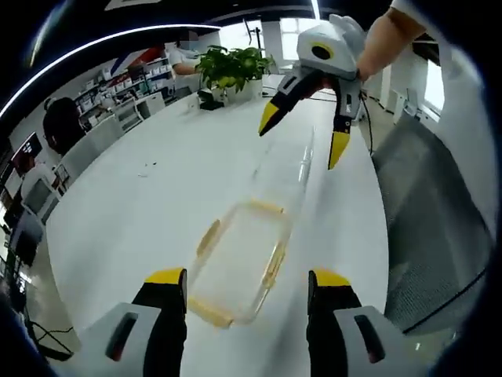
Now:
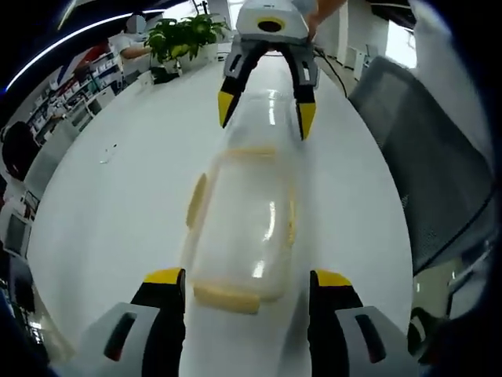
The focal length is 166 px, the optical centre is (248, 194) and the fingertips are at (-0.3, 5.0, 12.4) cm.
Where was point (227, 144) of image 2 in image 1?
[250, 190]
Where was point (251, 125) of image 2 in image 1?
[274, 179]
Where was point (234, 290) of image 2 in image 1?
[215, 309]
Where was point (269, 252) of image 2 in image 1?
[251, 288]
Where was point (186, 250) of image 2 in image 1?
[191, 271]
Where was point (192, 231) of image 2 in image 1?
[199, 258]
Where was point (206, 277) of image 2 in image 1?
[200, 295]
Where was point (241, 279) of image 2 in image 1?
[224, 302]
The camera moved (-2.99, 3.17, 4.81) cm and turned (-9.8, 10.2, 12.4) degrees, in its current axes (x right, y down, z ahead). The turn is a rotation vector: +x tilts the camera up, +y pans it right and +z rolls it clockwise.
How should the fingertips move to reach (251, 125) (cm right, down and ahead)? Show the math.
In image 1: (274, 179)
Lens distortion: too large to triangulate
Depth by eye ~ 27.3 cm
Right of the camera ~ 0.5 cm
Down from the camera ~ -12.1 cm
From the fingertips = (right, down, depth) - fingertips = (0.5, -12.1, 27.3) - (-0.3, 5.0, 12.4) = (0.8, -17.1, 14.9) cm
Between the fingers? no
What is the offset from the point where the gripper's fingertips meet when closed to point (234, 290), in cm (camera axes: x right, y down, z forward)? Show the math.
In image 1: (215, 309)
Lens distortion: too large to triangulate
Depth by eye ~ 14.3 cm
Right of the camera ~ -1.4 cm
Down from the camera ~ 9.5 cm
From the fingertips = (right, down, depth) - fingertips = (-1.4, 9.5, 14.3) - (-0.3, 5.0, 12.4) = (-1.1, 4.5, 1.9) cm
Between the fingers? no
